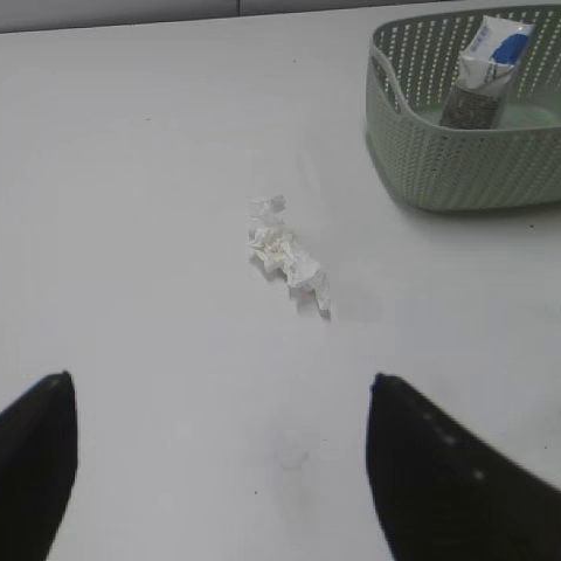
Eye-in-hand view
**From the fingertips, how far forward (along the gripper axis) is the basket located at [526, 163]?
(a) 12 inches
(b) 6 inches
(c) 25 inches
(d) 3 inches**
(a)

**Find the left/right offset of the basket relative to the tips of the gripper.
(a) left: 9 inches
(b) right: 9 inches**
(b)

